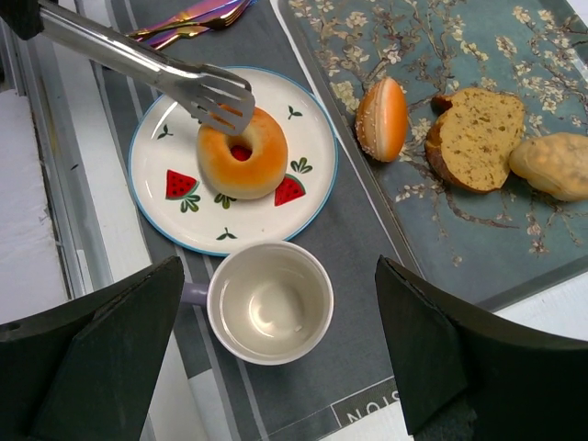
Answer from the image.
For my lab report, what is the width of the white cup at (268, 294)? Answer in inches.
about 3.2 in

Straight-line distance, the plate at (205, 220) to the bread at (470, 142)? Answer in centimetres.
about 26.9 cm

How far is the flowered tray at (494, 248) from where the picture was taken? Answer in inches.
about 13.6 in

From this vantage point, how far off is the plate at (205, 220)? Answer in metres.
about 0.346 m

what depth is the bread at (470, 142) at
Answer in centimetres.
about 34.9 cm

